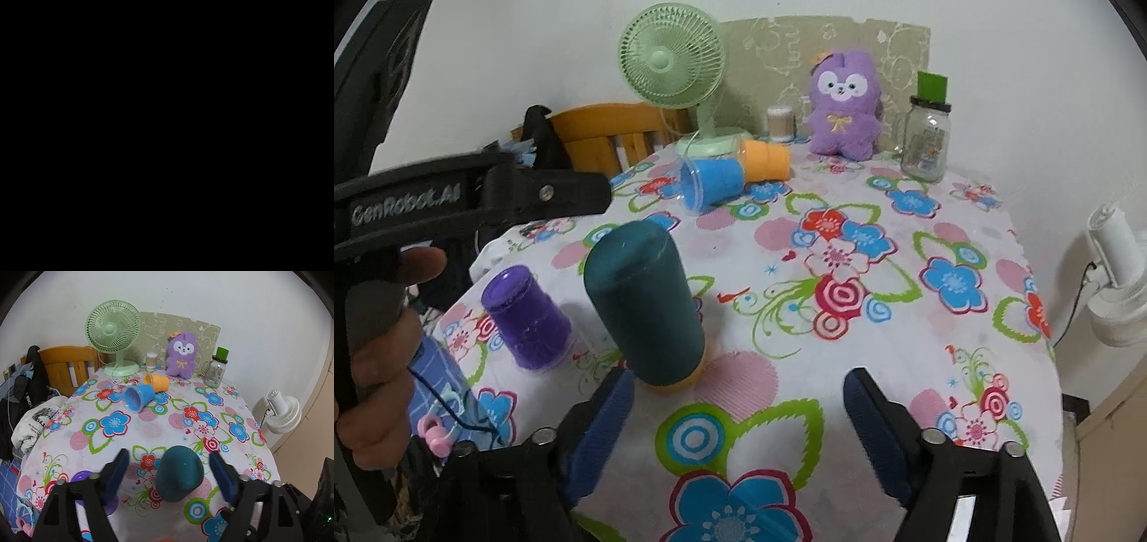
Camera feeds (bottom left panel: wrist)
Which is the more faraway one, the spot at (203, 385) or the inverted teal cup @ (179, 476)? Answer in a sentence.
That's the spot at (203, 385).
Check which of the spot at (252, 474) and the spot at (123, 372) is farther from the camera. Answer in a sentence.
The spot at (123, 372) lies farther out.
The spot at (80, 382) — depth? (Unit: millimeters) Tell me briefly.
669 millimetres.
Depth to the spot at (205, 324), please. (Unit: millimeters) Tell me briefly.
Close to 487 millimetres.
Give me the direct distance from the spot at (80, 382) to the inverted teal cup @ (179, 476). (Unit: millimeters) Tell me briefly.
Around 844 millimetres, point to point.
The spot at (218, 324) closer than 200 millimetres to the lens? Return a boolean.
False
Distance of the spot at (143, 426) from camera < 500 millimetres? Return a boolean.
True
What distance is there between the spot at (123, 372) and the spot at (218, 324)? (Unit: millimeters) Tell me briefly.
Just about 514 millimetres.
